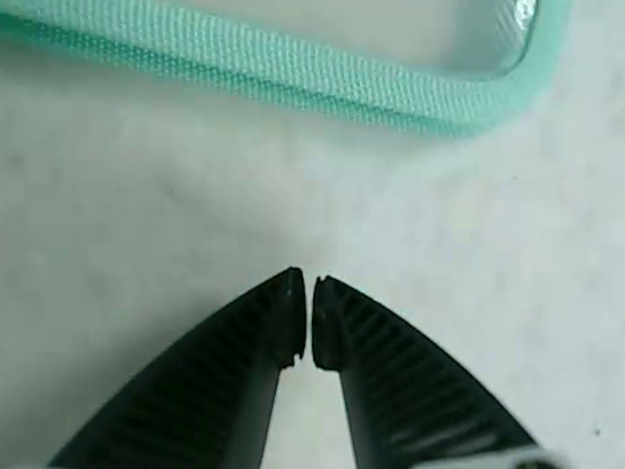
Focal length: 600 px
The depth at the spot at (533, 365) is 16.3 centimetres.
Relative to the camera, the spot at (193, 296) sits at a depth of 15.8 centimetres.
Between the spot at (258, 381) and the spot at (193, 296), the distance is 5.5 centimetres.
From where the picture was taken, the spot at (511, 235) is about 16.5 centimetres away.
